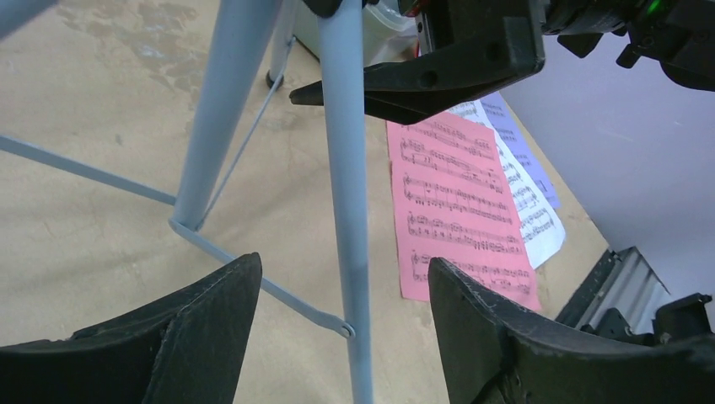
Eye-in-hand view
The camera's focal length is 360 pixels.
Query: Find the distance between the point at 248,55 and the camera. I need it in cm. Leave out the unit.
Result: 14.8
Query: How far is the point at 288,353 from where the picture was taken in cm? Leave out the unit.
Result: 28.6
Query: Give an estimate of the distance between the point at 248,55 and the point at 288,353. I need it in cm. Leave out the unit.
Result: 22.7
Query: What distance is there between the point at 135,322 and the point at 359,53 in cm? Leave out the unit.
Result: 9.2
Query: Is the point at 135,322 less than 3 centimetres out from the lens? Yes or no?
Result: no
